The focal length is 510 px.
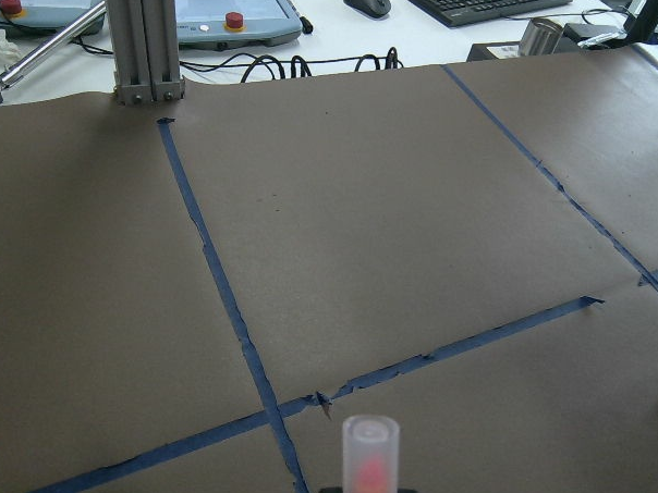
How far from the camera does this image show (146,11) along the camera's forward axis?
1.586ft

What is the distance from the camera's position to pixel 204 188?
1.602 ft

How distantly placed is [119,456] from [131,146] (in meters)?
0.309

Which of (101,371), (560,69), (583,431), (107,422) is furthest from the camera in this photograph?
(560,69)

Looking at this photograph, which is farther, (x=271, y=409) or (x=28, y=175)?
(x=28, y=175)

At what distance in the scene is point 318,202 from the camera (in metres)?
0.499

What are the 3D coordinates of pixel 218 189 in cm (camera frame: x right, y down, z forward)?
(-10.6, -5.5, 49.0)

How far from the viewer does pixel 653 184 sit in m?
0.610

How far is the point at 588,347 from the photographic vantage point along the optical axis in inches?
17.01

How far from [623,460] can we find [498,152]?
0.358 metres

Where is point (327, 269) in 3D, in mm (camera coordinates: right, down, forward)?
(-1, 20, 445)

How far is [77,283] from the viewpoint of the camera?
0.398 metres

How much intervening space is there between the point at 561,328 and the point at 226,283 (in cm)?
29.3

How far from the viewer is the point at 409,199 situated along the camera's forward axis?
1.717 ft

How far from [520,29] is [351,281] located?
0.904 m

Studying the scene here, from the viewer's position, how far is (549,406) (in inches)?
15.30

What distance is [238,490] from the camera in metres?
0.316

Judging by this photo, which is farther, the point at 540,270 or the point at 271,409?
the point at 540,270

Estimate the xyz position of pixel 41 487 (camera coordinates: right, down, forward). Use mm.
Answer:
(-171, 143, 301)

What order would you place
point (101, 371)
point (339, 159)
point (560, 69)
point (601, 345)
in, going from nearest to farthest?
1. point (101, 371)
2. point (601, 345)
3. point (339, 159)
4. point (560, 69)

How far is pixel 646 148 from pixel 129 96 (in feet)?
2.106

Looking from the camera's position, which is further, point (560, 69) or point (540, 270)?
point (560, 69)

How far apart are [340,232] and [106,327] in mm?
215
